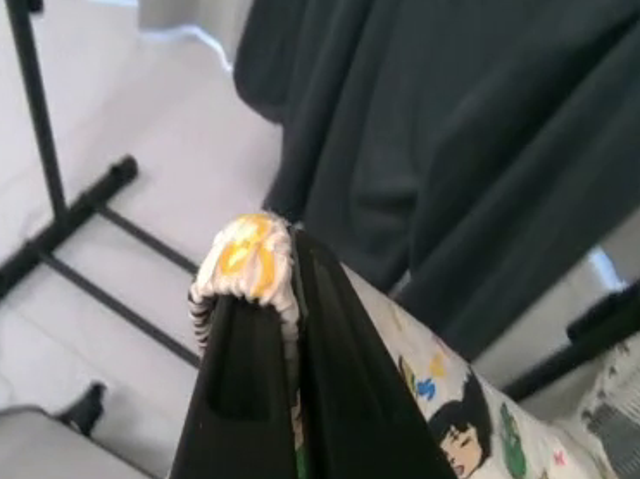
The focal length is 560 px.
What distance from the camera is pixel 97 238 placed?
97.7 centimetres

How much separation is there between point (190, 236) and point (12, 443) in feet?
1.815

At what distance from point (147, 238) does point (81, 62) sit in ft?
1.675

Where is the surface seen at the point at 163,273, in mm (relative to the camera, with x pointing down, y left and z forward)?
(60, 284, 974)

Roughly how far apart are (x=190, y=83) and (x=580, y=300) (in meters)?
0.953

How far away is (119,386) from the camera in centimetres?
84.3

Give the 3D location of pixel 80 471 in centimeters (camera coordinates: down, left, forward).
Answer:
(24.3, 25.0, 54.2)

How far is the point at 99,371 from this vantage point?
0.847m

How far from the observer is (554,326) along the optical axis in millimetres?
1156

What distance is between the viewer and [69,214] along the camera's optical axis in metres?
0.944

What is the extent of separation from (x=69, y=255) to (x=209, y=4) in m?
0.692

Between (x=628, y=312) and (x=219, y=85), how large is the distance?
39.95 inches

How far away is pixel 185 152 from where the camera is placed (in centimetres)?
115.1

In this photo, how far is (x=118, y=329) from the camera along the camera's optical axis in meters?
0.891

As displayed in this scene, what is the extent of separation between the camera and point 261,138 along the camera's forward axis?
1.226 meters

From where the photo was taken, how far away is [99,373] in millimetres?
845

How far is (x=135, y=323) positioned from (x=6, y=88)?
631 mm

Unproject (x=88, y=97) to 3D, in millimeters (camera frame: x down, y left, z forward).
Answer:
(-313, 505, 1165)
